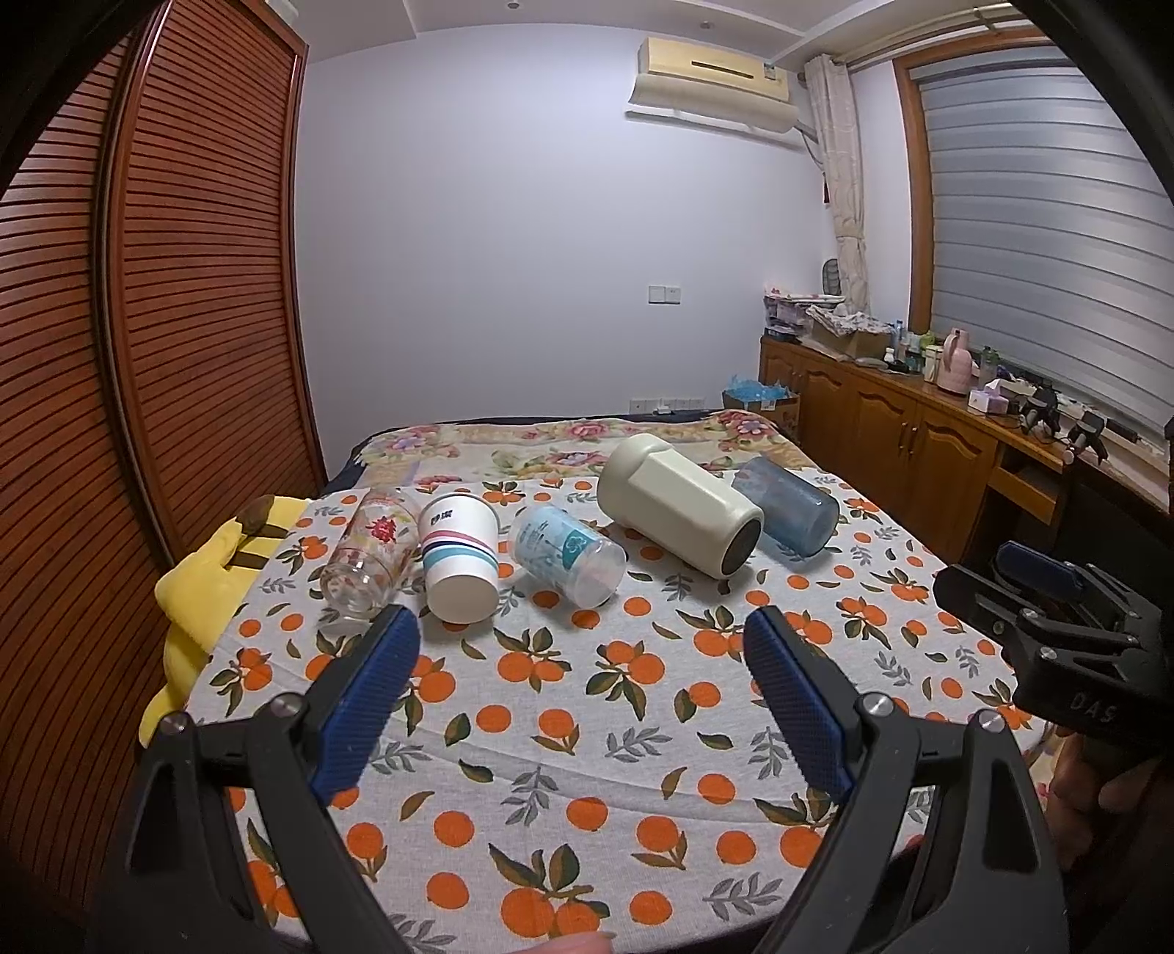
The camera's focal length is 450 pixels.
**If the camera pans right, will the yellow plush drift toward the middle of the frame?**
no

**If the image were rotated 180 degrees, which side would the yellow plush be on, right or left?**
right

